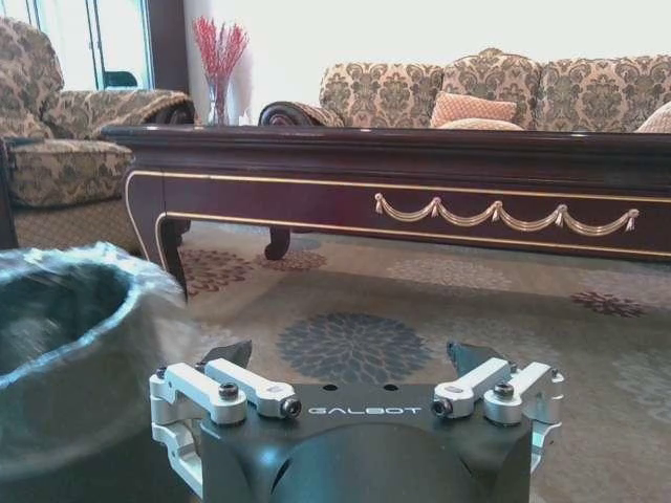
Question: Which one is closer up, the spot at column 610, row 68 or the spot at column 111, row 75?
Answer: The spot at column 610, row 68.

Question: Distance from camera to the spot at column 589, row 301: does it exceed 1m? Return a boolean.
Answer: True

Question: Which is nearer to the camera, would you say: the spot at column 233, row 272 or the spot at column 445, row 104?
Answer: The spot at column 233, row 272.

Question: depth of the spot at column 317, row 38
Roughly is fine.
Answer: 2.8m.

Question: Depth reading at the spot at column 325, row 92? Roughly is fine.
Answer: 2.6m.

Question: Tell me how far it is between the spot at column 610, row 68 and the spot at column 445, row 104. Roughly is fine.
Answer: 0.9m.

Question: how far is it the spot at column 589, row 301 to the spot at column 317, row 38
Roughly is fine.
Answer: 2.4m.

